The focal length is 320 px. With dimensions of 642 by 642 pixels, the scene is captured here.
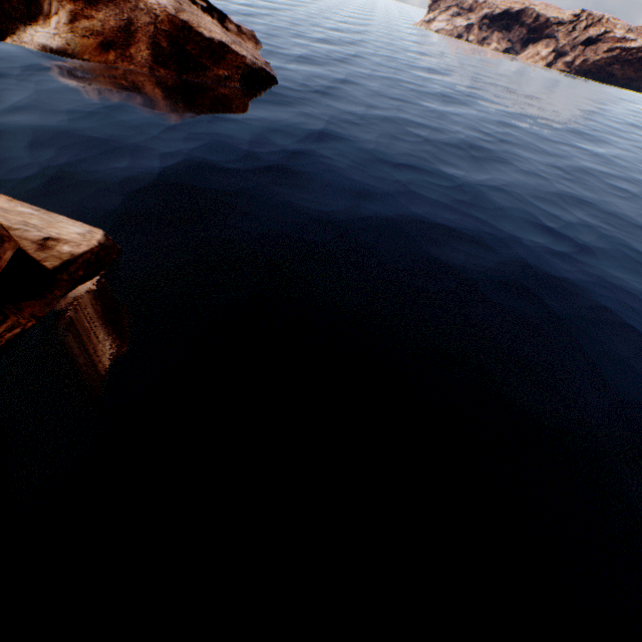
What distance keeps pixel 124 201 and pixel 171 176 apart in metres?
3.12

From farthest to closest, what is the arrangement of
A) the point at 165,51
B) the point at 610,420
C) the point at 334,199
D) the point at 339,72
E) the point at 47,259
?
the point at 339,72
the point at 165,51
the point at 334,199
the point at 610,420
the point at 47,259

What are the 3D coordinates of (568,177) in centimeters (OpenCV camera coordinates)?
(2281, -1328, 2961)

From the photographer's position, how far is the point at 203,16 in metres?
29.4

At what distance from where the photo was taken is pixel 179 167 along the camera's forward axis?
1714 cm

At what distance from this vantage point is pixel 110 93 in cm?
2220

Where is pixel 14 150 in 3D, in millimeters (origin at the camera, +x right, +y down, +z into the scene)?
(-14581, -8090, 15273)

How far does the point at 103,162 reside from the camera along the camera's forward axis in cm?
1611

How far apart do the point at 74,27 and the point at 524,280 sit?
37063 millimetres

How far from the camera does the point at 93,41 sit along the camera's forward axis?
1001 inches

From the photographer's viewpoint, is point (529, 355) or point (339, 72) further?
point (339, 72)

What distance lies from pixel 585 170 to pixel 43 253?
4347 centimetres

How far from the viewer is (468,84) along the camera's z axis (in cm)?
5456

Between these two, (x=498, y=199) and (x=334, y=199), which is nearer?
(x=334, y=199)

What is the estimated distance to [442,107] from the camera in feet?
128

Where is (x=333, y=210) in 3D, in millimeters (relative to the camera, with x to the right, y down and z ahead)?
(675, -5967, 17281)

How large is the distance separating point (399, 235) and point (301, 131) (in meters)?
13.5

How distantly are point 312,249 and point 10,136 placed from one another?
53.5ft

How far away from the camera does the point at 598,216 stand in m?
24.3

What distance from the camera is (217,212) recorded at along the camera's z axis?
15086mm

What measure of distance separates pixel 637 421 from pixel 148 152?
985 inches

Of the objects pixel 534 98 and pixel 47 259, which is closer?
pixel 47 259

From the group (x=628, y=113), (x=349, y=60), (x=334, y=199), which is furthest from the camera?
(x=628, y=113)
